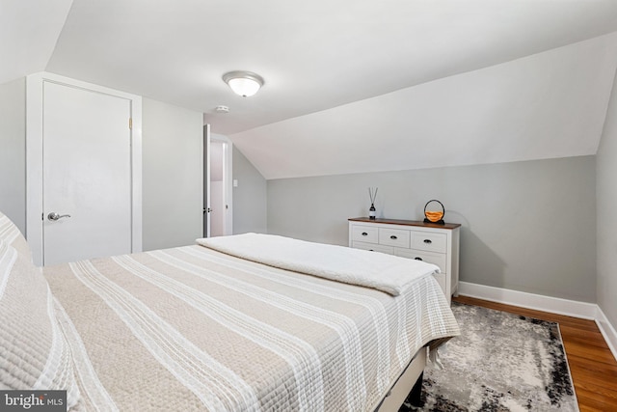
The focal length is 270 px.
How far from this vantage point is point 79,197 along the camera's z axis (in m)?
2.65

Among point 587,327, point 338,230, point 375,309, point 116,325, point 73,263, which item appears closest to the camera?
point 116,325

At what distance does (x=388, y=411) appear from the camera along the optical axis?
1.12 meters

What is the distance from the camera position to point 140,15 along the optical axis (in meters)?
1.67

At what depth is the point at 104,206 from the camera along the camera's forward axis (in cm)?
280

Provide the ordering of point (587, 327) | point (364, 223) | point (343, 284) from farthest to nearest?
point (364, 223) > point (587, 327) > point (343, 284)

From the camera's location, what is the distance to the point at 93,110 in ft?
8.88

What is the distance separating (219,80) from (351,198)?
2528 mm

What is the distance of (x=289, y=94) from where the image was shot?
9.45ft

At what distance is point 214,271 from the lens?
1.46m

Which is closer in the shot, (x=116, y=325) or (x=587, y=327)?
(x=116, y=325)

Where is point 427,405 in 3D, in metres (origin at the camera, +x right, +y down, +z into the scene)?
(0.65, 1.09, 1.48)

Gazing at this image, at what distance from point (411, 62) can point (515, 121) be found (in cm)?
126

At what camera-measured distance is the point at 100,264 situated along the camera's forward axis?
157 cm

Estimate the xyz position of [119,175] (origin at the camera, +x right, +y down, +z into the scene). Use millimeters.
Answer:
(-1999, -326, 2879)

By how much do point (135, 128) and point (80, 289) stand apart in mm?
2340

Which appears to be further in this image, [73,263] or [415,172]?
[415,172]

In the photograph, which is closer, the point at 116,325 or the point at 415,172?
the point at 116,325

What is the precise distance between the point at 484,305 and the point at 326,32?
300cm

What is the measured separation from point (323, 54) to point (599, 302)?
3202 millimetres

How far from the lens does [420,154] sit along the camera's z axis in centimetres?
339

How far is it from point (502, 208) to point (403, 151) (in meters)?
1.26

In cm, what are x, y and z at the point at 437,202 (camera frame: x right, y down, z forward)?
(160, -5, 339)
